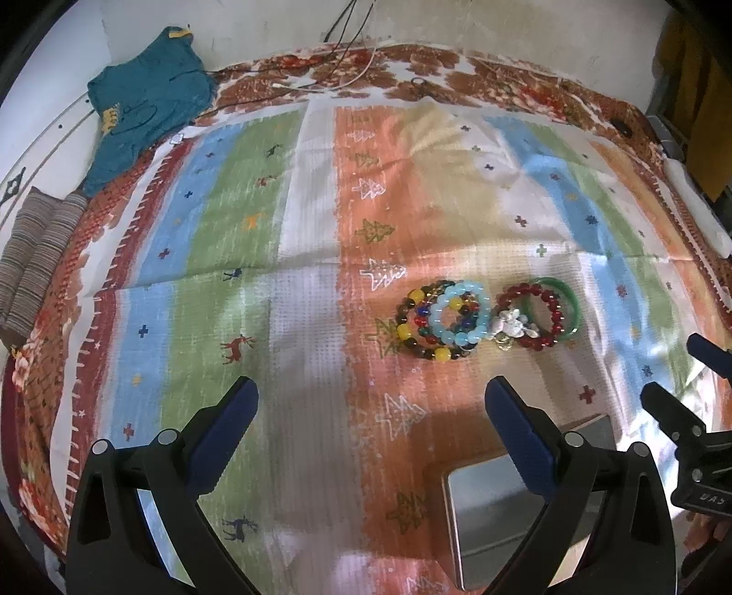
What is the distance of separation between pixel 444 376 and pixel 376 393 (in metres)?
0.06

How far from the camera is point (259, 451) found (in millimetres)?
188

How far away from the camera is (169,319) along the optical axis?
0.24 metres

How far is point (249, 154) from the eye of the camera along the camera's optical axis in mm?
380

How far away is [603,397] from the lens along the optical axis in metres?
0.20

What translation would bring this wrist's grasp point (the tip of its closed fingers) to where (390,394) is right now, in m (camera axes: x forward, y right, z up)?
(0.088, 0.016, -0.040)

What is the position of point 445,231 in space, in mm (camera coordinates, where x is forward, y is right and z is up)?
(297, 83, 78)

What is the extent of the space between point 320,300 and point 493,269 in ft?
0.59

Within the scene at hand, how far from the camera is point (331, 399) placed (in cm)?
21.2

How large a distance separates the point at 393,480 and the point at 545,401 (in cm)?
15.6

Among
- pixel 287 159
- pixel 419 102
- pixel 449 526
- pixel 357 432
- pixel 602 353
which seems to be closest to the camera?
pixel 449 526

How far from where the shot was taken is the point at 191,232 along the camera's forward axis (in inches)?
11.85

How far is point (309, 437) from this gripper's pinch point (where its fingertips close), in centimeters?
10.6

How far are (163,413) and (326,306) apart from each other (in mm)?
194

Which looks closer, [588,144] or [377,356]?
[377,356]

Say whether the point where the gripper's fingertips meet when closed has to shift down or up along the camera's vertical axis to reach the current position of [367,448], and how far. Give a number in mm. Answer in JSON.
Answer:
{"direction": "down", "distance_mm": 77}

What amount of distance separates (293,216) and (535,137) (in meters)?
0.52

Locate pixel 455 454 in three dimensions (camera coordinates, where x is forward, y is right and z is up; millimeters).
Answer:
(198, 69, -124)

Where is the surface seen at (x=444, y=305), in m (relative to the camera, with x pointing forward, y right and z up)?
(0.257, 0.069, -0.004)

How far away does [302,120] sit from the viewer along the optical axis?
42.3 cm

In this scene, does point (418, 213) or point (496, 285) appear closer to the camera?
point (496, 285)

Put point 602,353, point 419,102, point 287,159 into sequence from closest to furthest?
point 602,353 < point 287,159 < point 419,102

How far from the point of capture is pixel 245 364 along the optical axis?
22.5cm

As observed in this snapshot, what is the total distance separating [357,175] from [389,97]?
0.31 m

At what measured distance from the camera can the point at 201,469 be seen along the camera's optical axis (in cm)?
6.1

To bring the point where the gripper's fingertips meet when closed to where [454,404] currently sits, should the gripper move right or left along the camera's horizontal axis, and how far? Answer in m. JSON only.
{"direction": "right", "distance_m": 0.071}
